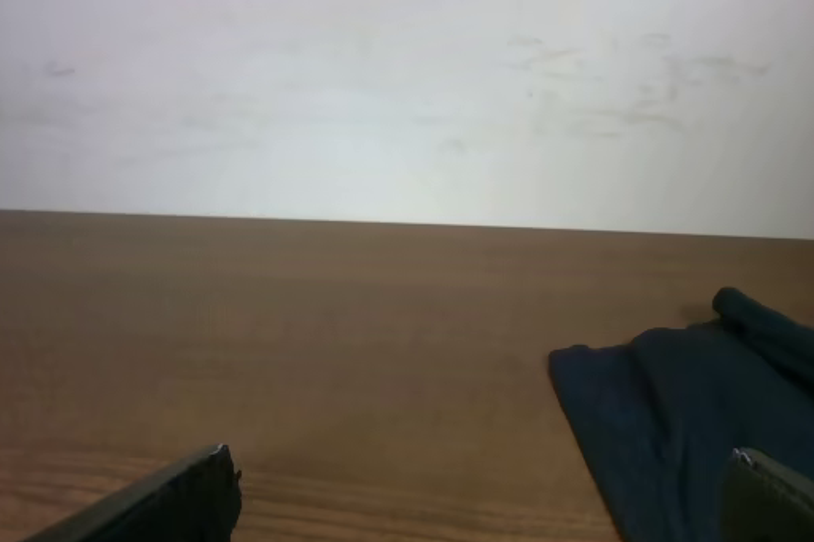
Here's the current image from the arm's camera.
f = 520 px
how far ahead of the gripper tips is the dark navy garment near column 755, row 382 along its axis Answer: 0.224 metres
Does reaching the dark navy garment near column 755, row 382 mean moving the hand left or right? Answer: right
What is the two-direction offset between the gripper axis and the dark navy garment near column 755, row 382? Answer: right 0.191 metres, down 0.138 metres
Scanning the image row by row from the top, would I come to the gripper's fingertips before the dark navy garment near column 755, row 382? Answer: no
